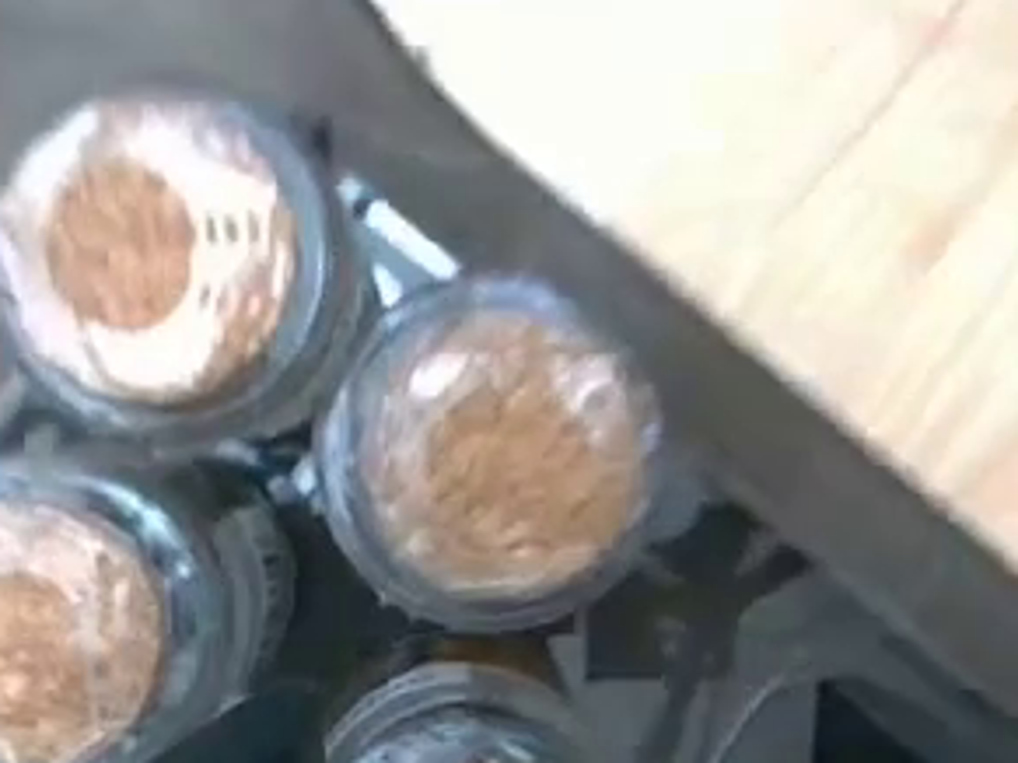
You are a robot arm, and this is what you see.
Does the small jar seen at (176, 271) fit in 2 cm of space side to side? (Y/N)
N.
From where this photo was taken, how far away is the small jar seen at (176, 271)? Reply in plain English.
The small jar seen at (176, 271) lies at roughly 10.6 cm from the camera.
